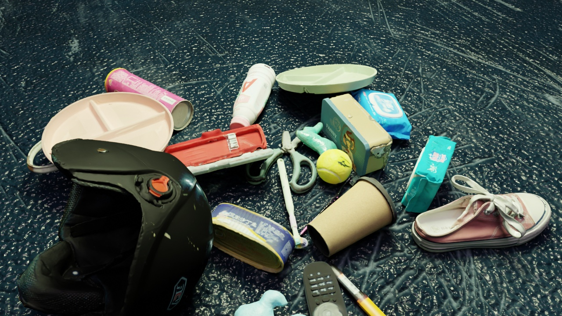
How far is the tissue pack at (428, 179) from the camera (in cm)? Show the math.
Edges: (443, 136), (411, 212)
True size parallel to the image plane ≈ 14.6 cm
Apparent size = sqrt((443 - 411)^2 + (212 - 136)^2) = 82 px
Focal length ≈ 400 px
Distance from the camera = focal length * true size / apparent size = 400 * 14.6 / 82 = 71.2 cm
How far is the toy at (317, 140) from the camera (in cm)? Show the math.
Edges: (305, 126), (322, 153)
True size parallel to the image plane ≈ 6.4 cm
Apparent size = sqrt((322 - 305)^2 + (153 - 126)^2) = 32 px
Distance from the camera = focal length * true size / apparent size = 400 * 6.4 / 32 = 80.0 cm
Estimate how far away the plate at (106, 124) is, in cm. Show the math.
Edges: (43, 131), (173, 119)
True size parallel to the image plane ≈ 24.3 cm
Apparent size = sqrt((173 - 43)^2 + (131 - 119)^2) = 131 px
Distance from the camera = focal length * true size / apparent size = 400 * 24.3 / 131 = 74.2 cm
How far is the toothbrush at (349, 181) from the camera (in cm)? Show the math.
Edges: (356, 174), (300, 232)
True size parallel to the image plane ≈ 14.5 cm
Apparent size = sqrt((356 - 300)^2 + (232 - 174)^2) = 81 px
Distance from the camera = focal length * true size / apparent size = 400 * 14.5 / 81 = 71.6 cm
